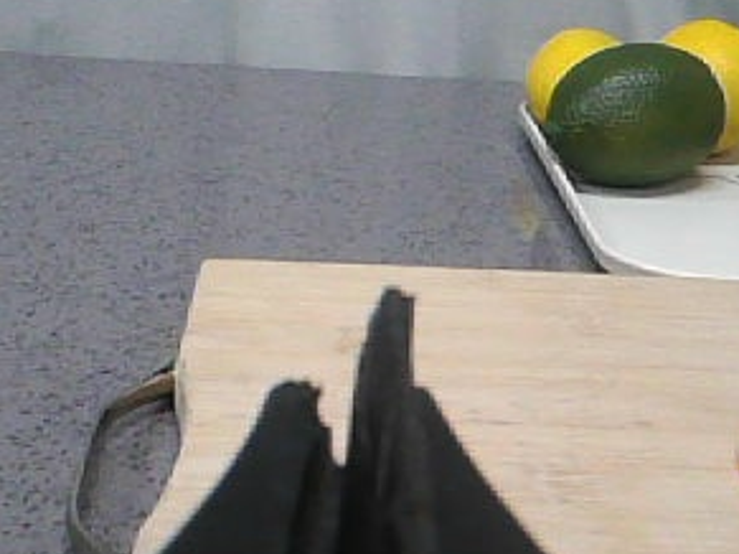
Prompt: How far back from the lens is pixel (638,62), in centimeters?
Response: About 55.1 centimeters.

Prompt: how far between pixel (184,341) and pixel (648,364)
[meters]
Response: About 0.135 meters.

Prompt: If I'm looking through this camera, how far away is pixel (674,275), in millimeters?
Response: About 449 millimeters.

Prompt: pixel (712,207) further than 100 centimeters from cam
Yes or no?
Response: No.

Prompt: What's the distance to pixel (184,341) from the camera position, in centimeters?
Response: About 36.0 centimeters.

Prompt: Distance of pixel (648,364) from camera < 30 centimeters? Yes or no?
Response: No.

